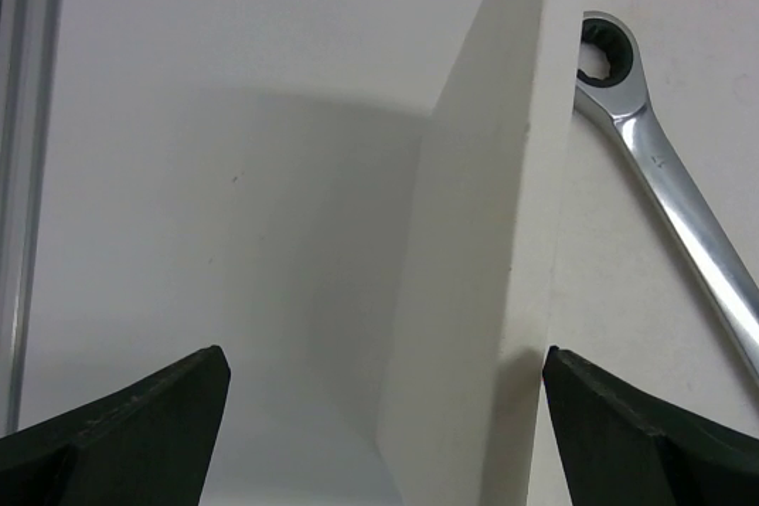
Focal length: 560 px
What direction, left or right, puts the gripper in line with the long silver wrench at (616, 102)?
Right, judging by the image.
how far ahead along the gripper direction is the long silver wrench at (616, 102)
About 3.7 inches along the axis.
